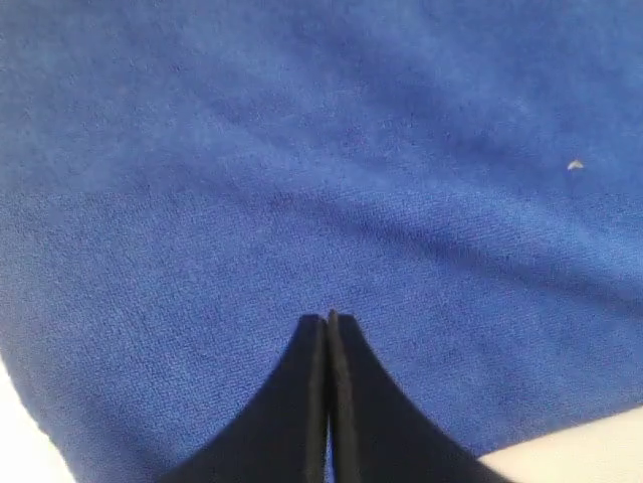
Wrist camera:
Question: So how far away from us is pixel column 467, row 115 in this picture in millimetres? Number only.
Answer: 190

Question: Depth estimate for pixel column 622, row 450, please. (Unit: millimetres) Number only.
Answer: 192

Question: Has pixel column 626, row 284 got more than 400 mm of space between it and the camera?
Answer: no

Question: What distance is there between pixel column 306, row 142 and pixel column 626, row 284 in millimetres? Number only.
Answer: 129

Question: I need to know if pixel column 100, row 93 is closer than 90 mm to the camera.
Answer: no

